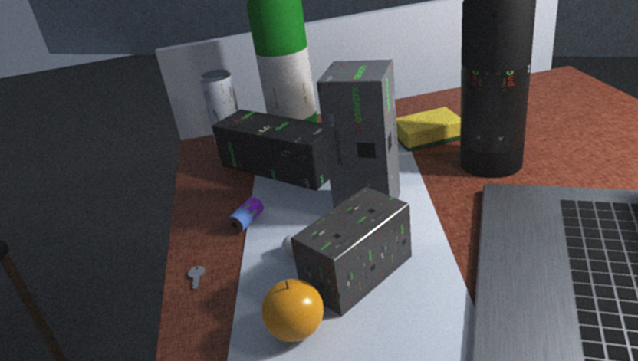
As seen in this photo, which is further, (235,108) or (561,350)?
(235,108)

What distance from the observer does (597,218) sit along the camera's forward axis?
602 mm

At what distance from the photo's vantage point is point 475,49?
65.1cm

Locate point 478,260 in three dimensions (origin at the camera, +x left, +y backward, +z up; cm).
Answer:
(-17.5, -56.7, -8.8)

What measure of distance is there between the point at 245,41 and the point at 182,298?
563 millimetres

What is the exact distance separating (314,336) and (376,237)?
0.117m

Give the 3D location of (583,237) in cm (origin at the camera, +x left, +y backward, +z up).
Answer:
(-29.4, -57.8, -6.3)

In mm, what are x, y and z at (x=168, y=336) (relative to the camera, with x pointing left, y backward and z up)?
(159, -547, -164)

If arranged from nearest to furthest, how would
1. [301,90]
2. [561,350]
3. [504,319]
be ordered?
1. [561,350]
2. [504,319]
3. [301,90]

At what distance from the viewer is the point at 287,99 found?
2.836ft

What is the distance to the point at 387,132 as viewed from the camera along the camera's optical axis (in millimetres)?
615

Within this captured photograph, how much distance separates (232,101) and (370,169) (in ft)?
1.113

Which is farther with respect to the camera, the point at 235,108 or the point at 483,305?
the point at 235,108

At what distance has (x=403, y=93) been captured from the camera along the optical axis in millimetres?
1103

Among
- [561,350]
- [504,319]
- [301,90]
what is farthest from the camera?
[301,90]

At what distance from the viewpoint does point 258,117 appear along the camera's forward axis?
2.710ft

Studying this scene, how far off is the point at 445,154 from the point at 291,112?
0.264 metres

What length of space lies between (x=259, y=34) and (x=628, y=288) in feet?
1.986

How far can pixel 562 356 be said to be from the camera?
0.448 m

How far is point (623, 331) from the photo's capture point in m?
0.462

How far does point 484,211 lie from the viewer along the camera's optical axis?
0.643 m
